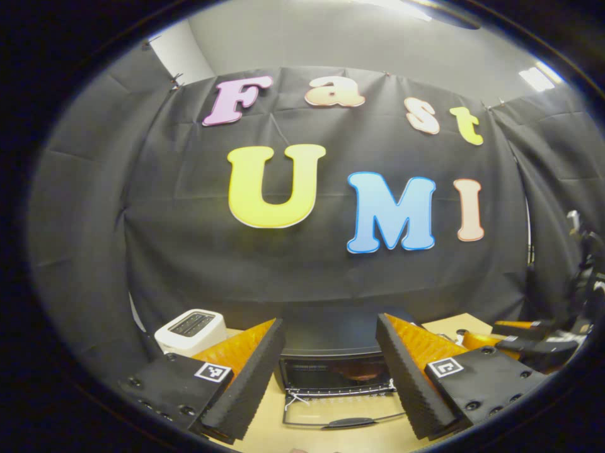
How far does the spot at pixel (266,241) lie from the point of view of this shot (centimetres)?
69 cm.

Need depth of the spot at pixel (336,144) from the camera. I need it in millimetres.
699 mm.

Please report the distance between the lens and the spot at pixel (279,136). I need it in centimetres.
71 cm.

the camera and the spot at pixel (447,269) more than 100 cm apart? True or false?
False.

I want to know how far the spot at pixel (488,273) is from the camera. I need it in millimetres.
647 mm.

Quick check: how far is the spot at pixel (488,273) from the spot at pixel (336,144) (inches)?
39 in.

